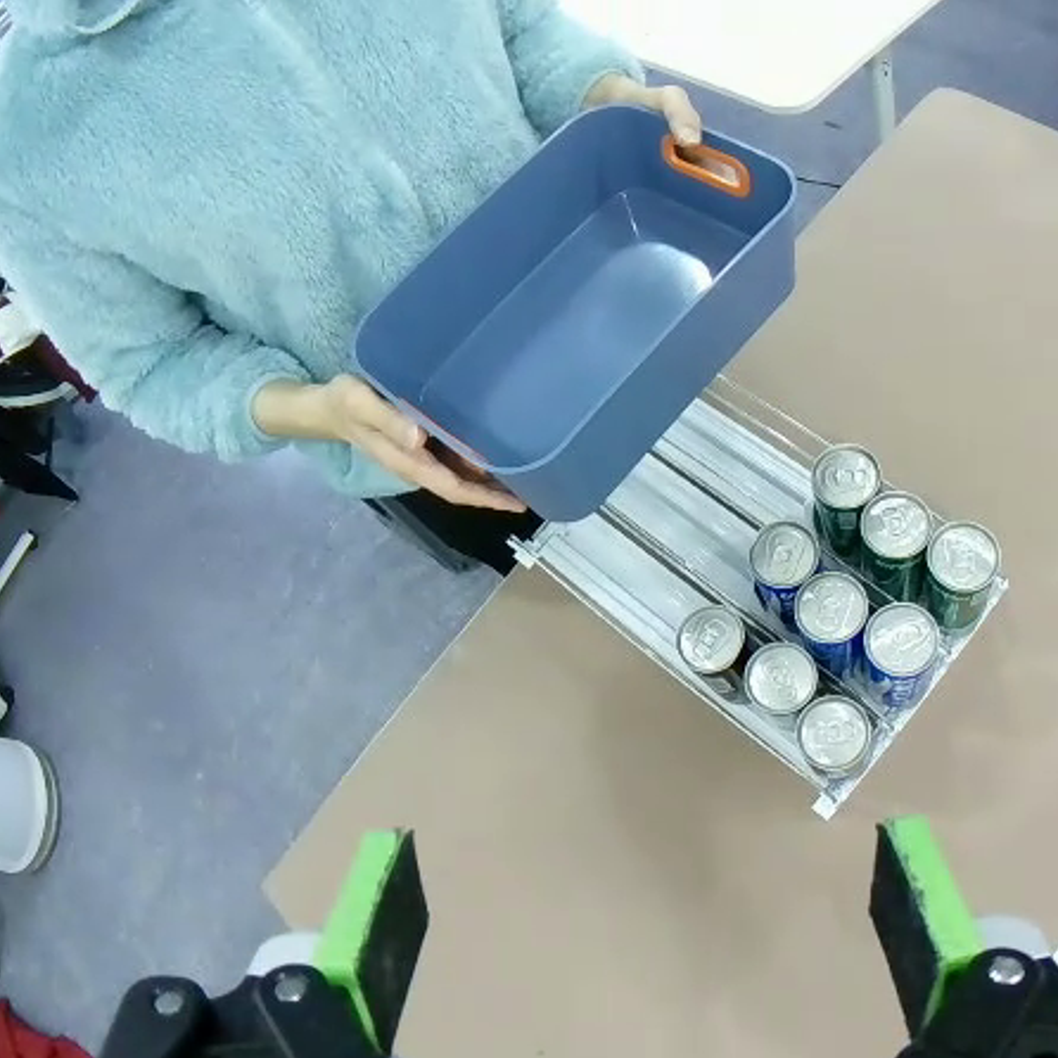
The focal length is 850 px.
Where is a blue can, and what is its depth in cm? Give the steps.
Position in the image: (831, 601)
Edges: (795, 625), (864, 625)
Size in pixels = 864 - 795 = 69 px
Physical size ≈ 4.7 cm
Depth = focal length · physical size / size in pixels = 850 · 4.7 / 69 = 57.9 cm
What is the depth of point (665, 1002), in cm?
65.1
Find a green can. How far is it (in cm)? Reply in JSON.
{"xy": [964, 549], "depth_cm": 56.5}
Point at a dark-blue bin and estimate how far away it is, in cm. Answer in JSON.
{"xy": [563, 323], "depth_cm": 61.1}
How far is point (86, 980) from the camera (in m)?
1.76
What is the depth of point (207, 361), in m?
0.59
